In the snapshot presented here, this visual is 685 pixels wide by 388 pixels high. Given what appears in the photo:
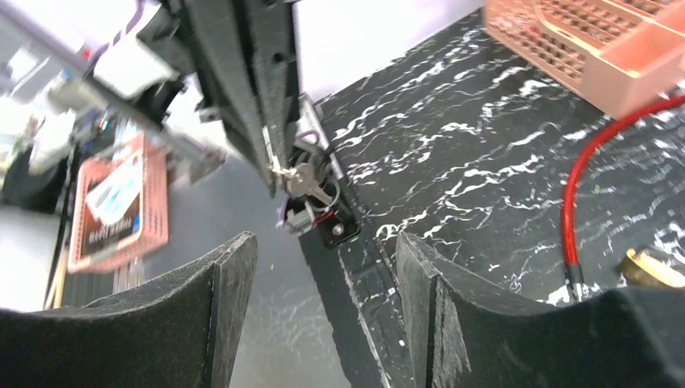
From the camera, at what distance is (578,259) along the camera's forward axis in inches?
17.81

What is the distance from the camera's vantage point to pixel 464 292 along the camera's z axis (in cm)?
7.9

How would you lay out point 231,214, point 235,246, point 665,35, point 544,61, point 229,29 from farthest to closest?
point 231,214
point 544,61
point 665,35
point 229,29
point 235,246

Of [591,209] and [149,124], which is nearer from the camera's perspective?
[591,209]

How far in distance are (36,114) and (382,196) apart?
4.026ft

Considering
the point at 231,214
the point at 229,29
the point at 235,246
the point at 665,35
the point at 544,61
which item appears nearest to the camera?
the point at 235,246

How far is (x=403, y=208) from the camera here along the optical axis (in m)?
0.59

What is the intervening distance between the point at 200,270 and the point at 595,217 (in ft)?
1.74

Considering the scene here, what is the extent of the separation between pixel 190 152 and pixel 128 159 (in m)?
0.18

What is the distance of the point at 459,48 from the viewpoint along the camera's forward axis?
0.71 meters

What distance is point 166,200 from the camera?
0.85 meters

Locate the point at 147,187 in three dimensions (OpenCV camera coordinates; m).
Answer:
(-0.451, -0.022, 0.801)

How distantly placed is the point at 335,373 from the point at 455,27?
709 mm

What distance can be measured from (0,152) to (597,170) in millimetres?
1721

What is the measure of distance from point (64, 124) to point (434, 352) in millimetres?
1459

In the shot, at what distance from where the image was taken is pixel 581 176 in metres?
0.50

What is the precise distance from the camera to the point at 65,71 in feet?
2.04

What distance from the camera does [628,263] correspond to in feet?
1.30

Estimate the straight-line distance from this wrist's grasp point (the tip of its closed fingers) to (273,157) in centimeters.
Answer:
8.3

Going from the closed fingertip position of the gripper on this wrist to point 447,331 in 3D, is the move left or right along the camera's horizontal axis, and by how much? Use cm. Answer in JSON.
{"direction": "right", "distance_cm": 3.1}

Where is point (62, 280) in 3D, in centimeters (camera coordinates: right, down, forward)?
(-167.1, 49.6, 206.2)

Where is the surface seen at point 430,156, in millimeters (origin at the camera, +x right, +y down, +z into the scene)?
(154, -73, 618)

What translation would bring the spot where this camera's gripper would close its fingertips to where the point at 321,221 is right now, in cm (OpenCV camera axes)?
(-3.2, 2.7, 49.2)

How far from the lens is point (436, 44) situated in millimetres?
744

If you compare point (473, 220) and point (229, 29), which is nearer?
point (229, 29)

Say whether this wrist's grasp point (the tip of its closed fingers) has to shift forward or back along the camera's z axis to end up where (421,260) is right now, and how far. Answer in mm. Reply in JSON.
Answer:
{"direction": "back", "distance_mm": 45}
